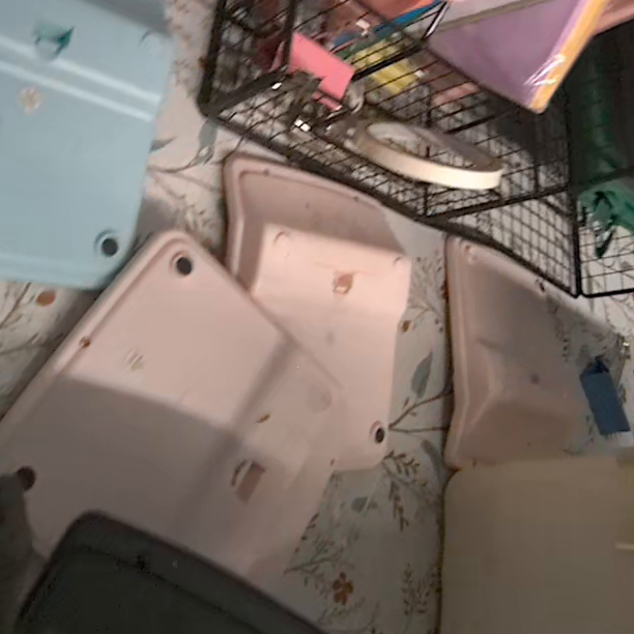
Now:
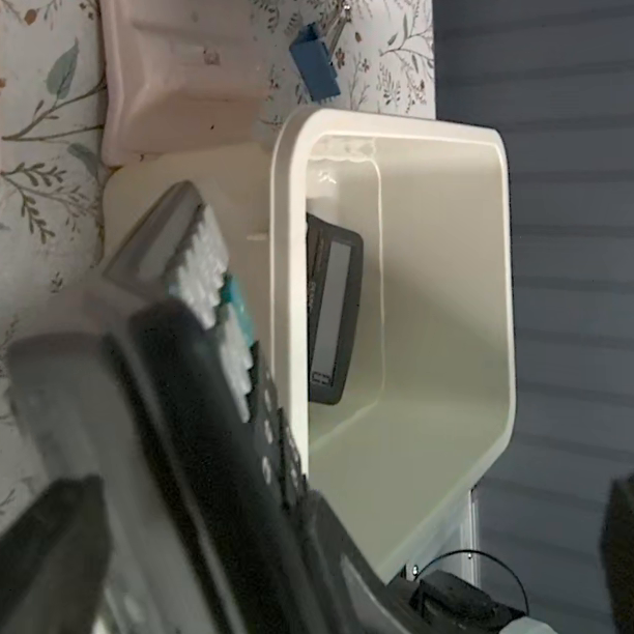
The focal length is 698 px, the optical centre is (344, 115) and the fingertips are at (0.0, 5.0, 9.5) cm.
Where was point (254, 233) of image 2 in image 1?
[621, 541]
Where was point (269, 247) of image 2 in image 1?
out of view
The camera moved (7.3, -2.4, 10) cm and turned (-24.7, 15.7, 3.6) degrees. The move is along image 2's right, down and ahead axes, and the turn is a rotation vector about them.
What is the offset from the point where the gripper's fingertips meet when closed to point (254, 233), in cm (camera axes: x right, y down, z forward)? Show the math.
In image 1: (621, 541)
Lens distortion: small
Without the rotation = (621, 541) rotated by (24.7, -15.7, -3.6) degrees = (405, 174)
Disparity in x = 405 - 254 = 151 px
Pixels from centre = 405 - 344 = 61 px
Depth = (focal length × move right - pixels from centre × move ahead) / disparity = (698 × 7.3 - 61 × 10) / 151 = (5095.4 - 610) / 151 = 4485.4 / 151 = 29.7 cm
Right of the camera ≈ -3.9 cm
Down from the camera ≈ 4.7 cm
Offset = (right, down, depth) - fingertips = (-3.9, 4.7, 29.7) - (0.0, 5.0, 9.5) = (-3.9, -0.3, 20.2) cm
Between the fingers? no
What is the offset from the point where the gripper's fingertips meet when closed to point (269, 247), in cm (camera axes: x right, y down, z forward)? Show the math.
In image 1: out of view, so can't triangulate
Depth by eye ≈ 28.7 cm
Right of the camera ≈ -3.1 cm
Down from the camera ≈ 5.1 cm
Offset = (right, down, depth) - fingertips = (-3.1, 5.1, 28.7) - (0.0, 5.0, 9.5) = (-3.1, 0.1, 19.2) cm
Between the fingers? no
